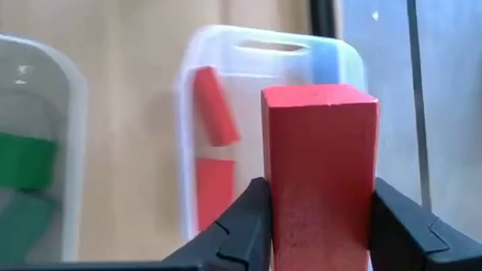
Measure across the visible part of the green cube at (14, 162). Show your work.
Actual size ≈ 3.1 cm
Edge pixels: (11, 187), (19, 136)
Apparent size = √((19 - 11)² + (187 - 136)²) = 52 px
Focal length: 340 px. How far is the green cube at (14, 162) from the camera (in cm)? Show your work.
Depth = focal length · actual size / apparent size = 340 · 3.1 / 52 = 20.3 cm
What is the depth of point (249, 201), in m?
0.087
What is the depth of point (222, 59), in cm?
29.2
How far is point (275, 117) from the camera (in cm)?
8.3
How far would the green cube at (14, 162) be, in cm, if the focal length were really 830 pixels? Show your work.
Depth = focal length · actual size / apparent size = 830 · 3.1 / 52 = 49.5 cm
